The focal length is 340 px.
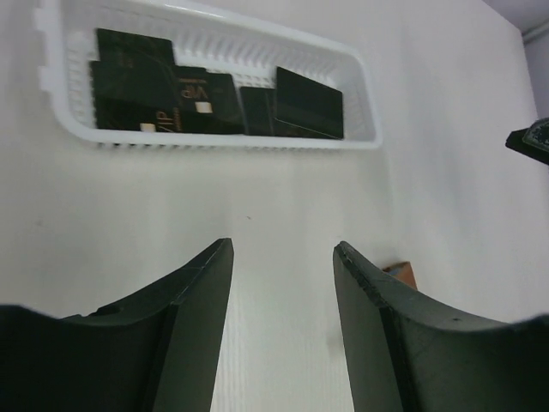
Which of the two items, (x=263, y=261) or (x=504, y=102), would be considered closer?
(x=263, y=261)

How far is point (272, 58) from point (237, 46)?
0.125 feet

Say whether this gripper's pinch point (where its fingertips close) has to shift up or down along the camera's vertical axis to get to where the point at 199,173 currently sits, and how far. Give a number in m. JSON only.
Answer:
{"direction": "up", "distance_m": 0.044}

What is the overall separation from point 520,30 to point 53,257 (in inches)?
37.54

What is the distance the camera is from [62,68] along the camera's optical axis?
185 mm

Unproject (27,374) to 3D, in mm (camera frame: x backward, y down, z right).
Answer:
(-37, 19, -28)

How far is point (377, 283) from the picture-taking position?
3.77 inches

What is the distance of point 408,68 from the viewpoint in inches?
17.74

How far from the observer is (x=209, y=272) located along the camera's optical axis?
0.105 meters

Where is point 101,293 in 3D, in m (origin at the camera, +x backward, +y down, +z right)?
(-0.208, 0.055, -0.111)

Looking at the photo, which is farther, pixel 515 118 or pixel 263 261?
pixel 515 118

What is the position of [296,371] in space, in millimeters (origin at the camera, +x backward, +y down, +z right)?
(-269, 133, 14)

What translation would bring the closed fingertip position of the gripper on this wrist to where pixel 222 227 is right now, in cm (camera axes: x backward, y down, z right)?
(-11.1, -0.3, -4.5)

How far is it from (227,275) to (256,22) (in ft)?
0.720

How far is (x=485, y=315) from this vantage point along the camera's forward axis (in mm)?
432

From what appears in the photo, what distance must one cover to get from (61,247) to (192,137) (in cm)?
10.4

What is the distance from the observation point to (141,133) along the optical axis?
203mm

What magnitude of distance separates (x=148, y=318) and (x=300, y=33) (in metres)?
0.293

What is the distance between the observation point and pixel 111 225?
0.718 ft

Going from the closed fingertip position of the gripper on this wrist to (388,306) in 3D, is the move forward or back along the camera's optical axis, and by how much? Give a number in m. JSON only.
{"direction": "back", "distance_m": 0.070}

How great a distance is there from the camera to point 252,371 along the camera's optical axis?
250mm

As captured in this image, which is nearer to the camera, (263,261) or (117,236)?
(117,236)

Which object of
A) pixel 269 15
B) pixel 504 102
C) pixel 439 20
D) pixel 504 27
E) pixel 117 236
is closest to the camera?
pixel 117 236

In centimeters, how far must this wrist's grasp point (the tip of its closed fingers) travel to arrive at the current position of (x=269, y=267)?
13.0

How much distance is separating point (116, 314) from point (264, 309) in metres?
0.209

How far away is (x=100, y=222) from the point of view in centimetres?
21.5

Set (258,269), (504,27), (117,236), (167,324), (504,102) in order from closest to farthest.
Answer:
1. (167,324)
2. (117,236)
3. (258,269)
4. (504,102)
5. (504,27)
